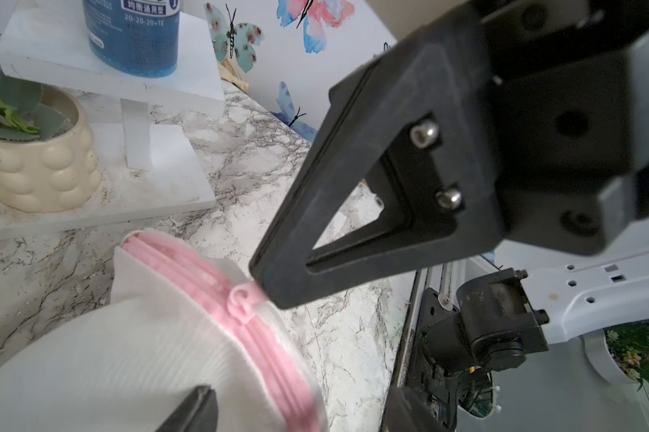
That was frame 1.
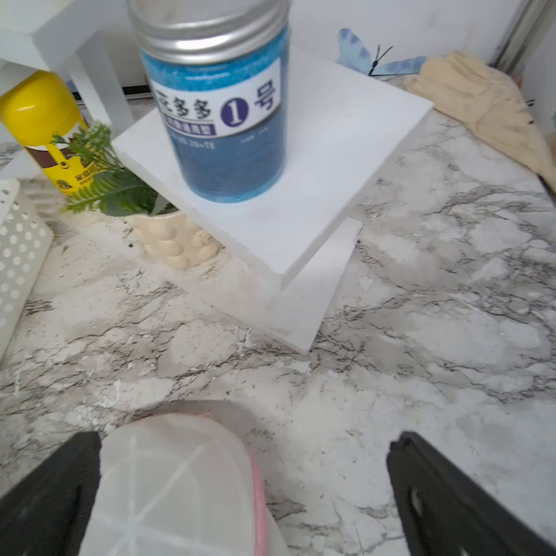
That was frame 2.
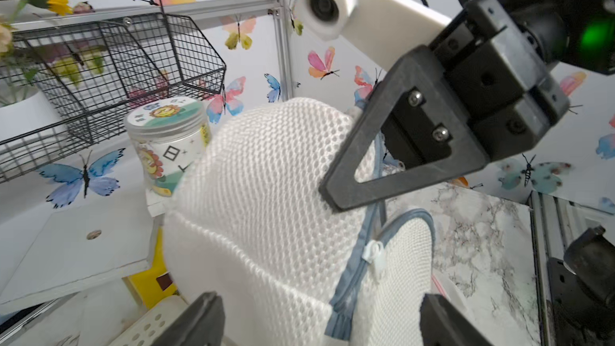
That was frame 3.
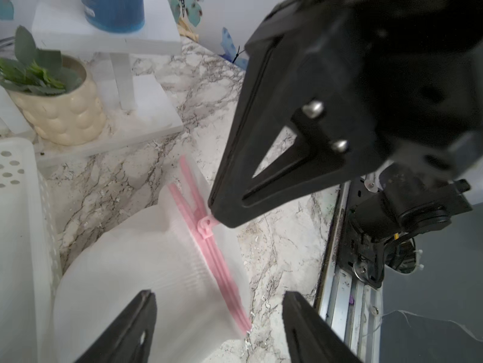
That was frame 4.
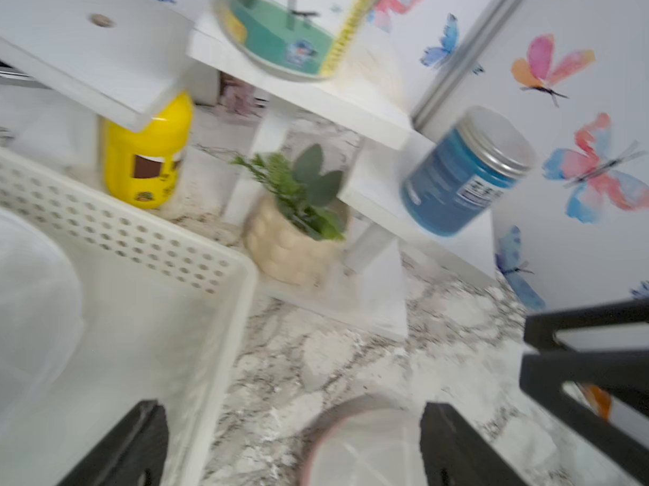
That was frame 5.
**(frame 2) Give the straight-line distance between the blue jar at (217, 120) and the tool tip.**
around 116 mm

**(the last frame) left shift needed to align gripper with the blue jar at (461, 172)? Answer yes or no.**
no

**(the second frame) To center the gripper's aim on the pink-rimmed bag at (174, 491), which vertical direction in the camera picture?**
down

